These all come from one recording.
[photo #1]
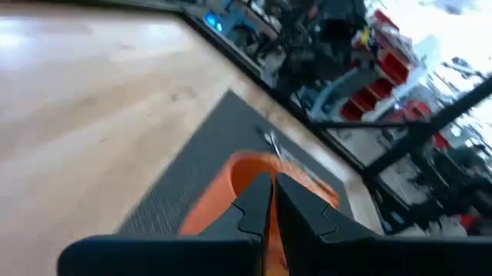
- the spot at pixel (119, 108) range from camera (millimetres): 275
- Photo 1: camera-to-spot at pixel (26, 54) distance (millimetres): 241
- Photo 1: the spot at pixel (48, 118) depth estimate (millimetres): 212
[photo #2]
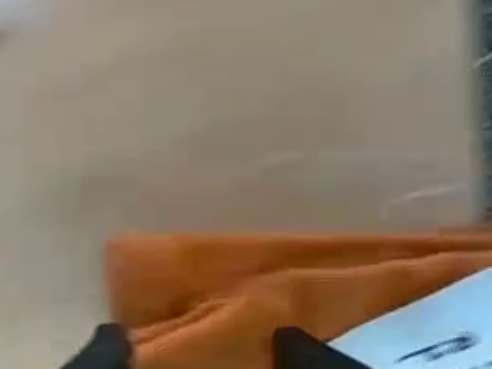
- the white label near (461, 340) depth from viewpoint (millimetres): 124
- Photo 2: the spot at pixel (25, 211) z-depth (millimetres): 112
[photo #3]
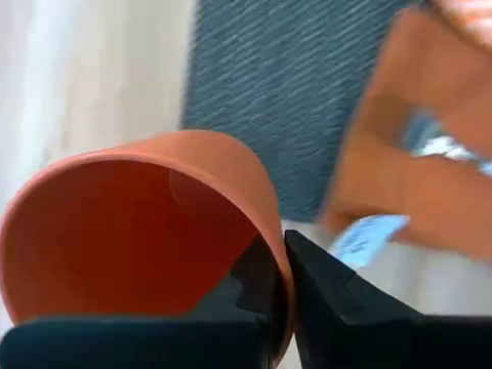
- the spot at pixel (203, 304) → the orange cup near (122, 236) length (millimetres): 84
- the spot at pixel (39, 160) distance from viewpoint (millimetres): 212
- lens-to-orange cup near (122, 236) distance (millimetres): 132
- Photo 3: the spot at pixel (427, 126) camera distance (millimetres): 214
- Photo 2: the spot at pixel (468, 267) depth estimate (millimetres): 121
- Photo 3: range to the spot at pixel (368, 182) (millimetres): 217
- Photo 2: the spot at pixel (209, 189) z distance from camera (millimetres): 118
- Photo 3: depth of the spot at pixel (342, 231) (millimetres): 223
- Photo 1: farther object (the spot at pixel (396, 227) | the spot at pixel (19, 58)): spot at pixel (396, 227)
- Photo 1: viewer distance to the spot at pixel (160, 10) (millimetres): 563
